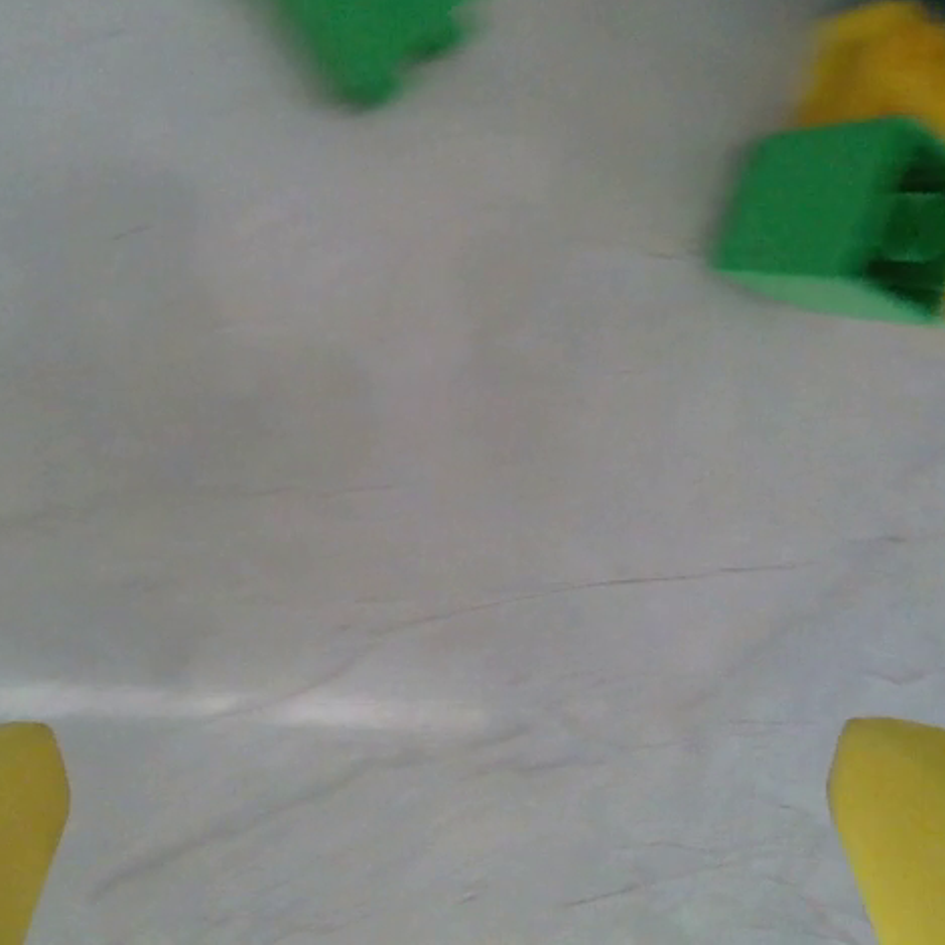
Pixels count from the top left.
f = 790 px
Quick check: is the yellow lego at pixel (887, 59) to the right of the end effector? yes
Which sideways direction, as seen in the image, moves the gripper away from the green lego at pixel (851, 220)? left
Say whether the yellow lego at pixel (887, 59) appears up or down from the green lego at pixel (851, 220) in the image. up
